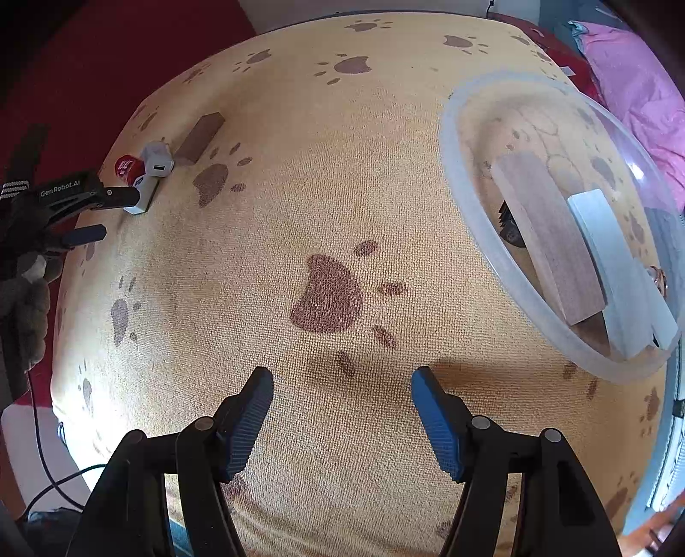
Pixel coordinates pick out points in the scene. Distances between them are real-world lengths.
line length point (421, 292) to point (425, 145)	0.102 m
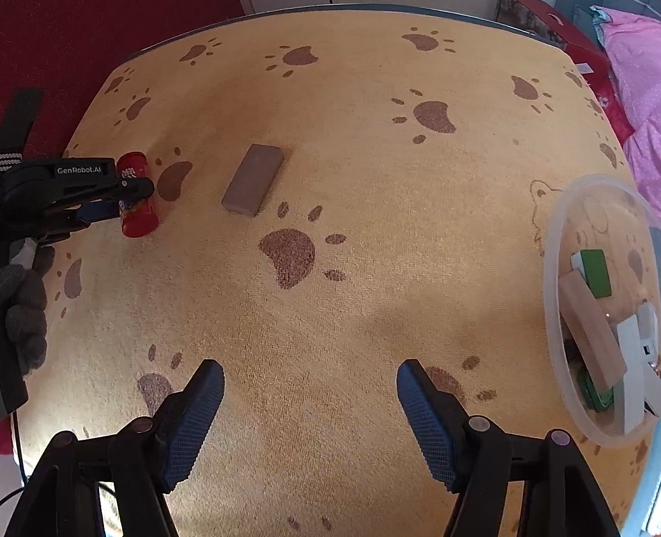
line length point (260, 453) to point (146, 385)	0.108 m
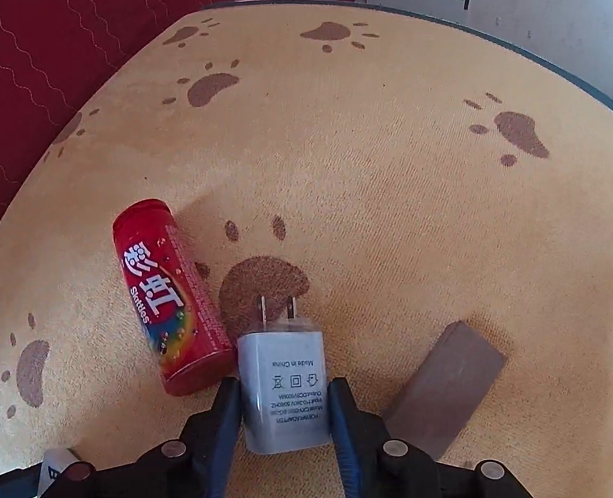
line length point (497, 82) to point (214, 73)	0.219 m
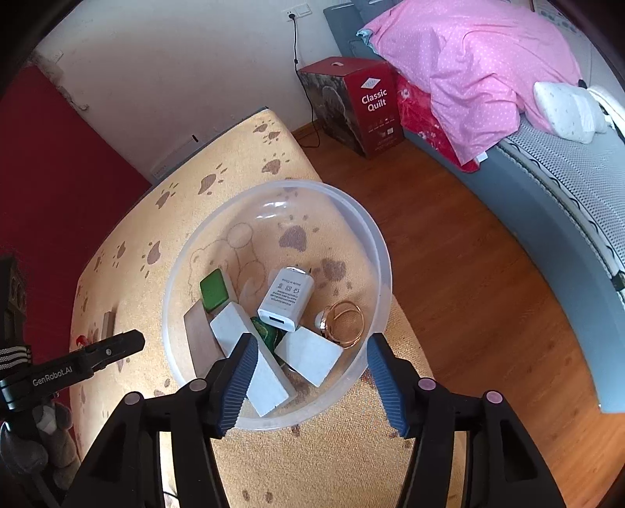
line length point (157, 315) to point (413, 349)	0.300 m
